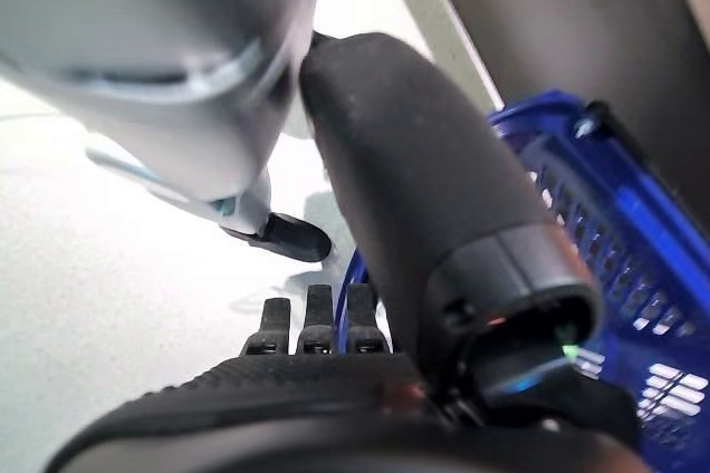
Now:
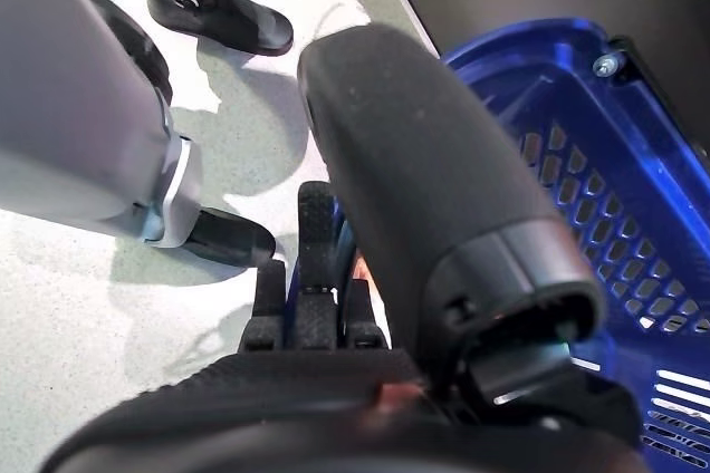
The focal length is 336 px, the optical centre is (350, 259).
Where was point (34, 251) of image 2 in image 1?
[152, 251]
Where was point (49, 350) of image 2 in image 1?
[162, 327]
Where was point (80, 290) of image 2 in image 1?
[185, 282]
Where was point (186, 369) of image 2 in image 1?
hidden
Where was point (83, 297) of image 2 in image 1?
[187, 287]
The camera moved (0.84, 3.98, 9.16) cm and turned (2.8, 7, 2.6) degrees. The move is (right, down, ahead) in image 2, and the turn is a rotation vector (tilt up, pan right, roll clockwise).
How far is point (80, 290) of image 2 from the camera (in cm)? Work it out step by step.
Match in image 1: (185, 282)
Lens distortion: small
Without the rotation = (185, 282) rotated by (-2.8, -7, -2.6) degrees = (131, 310)
Disparity in x = 131 - 80 = 51 px
Pixels from centre = 131 - 350 = -219 px
Depth = (focal length * move right - pixels from centre * move ahead) / disparity = (336 * 0.84 - (-219) * 9.16) / 51 = (282.24 - (-2006.04)) / 51 = 2288.28 / 51 = 44.9 cm
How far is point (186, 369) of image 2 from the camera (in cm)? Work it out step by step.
Match in image 1: hidden, so can't triangulate
Estimated depth: about 48.0 cm
